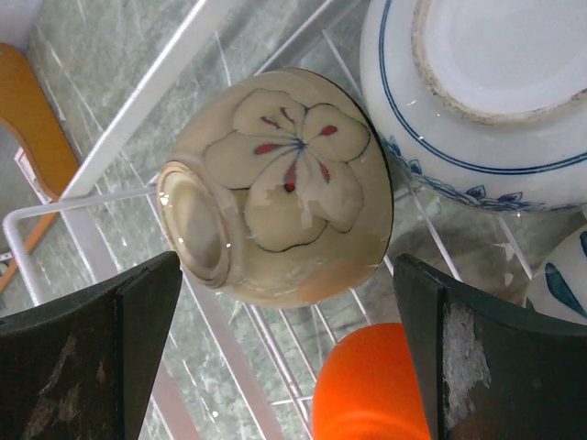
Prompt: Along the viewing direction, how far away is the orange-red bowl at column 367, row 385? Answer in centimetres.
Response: The orange-red bowl at column 367, row 385 lies at roughly 15.7cm from the camera.

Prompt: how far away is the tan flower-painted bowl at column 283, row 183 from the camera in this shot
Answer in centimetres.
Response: The camera is separated from the tan flower-painted bowl at column 283, row 183 by 12.2cm.

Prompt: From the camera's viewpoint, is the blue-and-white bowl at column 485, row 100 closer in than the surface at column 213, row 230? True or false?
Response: true

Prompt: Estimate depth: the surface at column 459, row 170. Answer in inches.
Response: The z-distance from the camera to the surface at column 459, row 170 is 4.3in.

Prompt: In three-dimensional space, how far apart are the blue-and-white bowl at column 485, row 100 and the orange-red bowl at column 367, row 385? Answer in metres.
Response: Between the blue-and-white bowl at column 485, row 100 and the orange-red bowl at column 367, row 385, the distance is 0.124m.

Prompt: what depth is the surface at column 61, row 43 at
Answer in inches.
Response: From the lens, the surface at column 61, row 43 is about 14.0in away.

